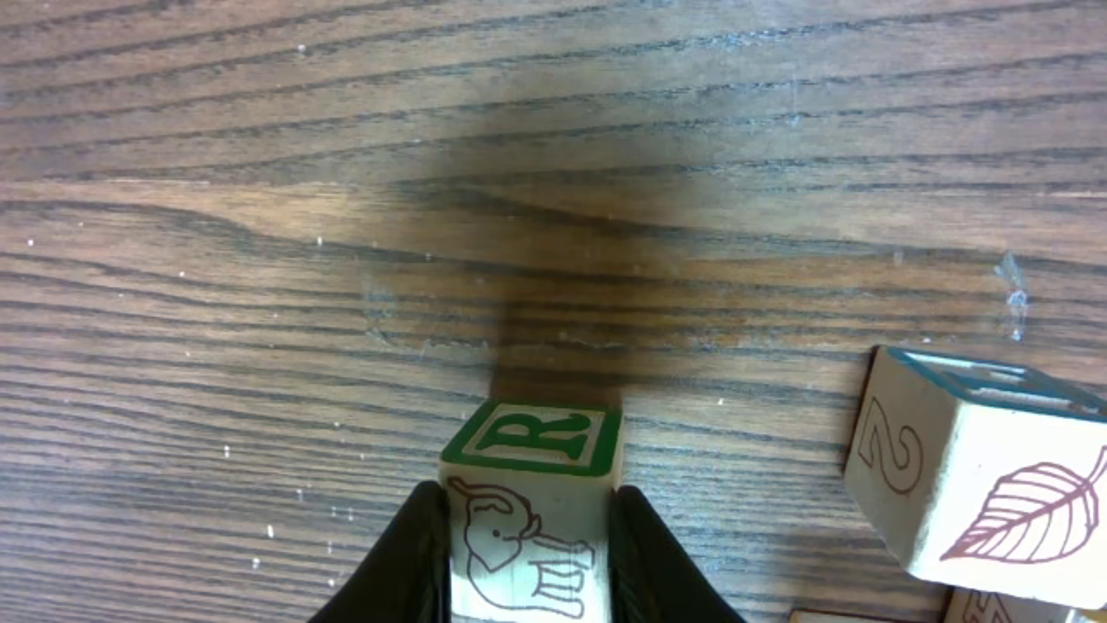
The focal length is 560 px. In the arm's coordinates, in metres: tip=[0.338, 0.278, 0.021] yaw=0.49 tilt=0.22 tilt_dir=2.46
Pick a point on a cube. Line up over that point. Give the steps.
Cube: pixel (531, 457)
Going straight down, the gripper lands at: (547, 515)
Offset right in the picture ≈ -0.003 m
Offset up in the picture ≈ 0.012 m
Picture right, in the arm's axes = (cos(yaw), sin(yaw)) = (cos(0.49), sin(0.49)) = (0.882, 0.471)
Picture up, in the arm's axes = (-sin(yaw), cos(yaw)) = (-0.471, 0.882)
Move = offset right × picture right + offset up × picture up = -0.003 × (0.882, 0.471) + 0.012 × (-0.471, 0.882) = (-0.008, 0.009) m
New position = tip + move = (0.338, 0.278) + (-0.008, 0.009) = (0.330, 0.287) m
Length of the move = √((-0.008)² + 0.009²) = 0.012 m
Lined up before moving (within 0.02 m)? 0.012 < 0.02, so yes
